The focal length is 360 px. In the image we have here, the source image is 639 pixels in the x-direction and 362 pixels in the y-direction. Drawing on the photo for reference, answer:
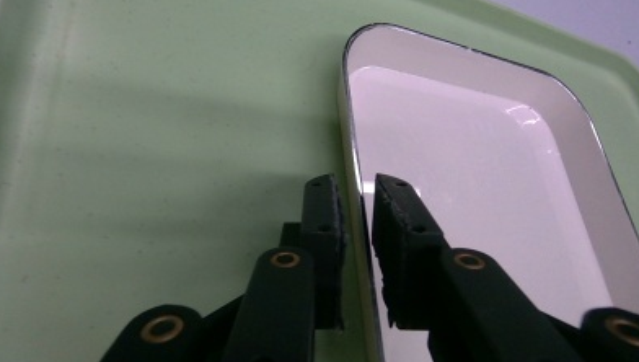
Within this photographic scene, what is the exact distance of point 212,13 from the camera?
14.4 cm

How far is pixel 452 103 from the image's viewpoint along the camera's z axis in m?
0.18

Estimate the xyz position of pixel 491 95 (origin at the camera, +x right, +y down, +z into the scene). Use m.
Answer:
(0.095, -0.047, 0.193)

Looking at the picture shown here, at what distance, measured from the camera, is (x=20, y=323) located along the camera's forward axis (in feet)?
0.28

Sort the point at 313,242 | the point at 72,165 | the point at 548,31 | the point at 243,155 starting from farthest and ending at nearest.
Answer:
the point at 548,31 > the point at 243,155 > the point at 72,165 > the point at 313,242

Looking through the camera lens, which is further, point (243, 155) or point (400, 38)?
point (400, 38)

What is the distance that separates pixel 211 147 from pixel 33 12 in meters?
0.07

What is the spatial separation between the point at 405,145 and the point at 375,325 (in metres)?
0.09

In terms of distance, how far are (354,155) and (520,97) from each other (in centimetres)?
14.6

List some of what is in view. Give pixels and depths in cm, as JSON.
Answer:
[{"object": "dish", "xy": [468, 175], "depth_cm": 16.7}, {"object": "tray", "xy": [142, 134], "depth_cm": 11.5}]

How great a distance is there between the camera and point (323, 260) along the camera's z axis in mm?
76

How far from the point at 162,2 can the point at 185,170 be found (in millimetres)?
70

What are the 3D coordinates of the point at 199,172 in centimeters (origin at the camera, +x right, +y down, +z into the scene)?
(-4.0, -0.3, 11.8)

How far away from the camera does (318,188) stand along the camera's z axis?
0.10 metres

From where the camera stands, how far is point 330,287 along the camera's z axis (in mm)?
76

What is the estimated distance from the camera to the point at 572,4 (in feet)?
1.00

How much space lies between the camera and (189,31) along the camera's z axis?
0.14m

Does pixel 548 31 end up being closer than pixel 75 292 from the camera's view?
No
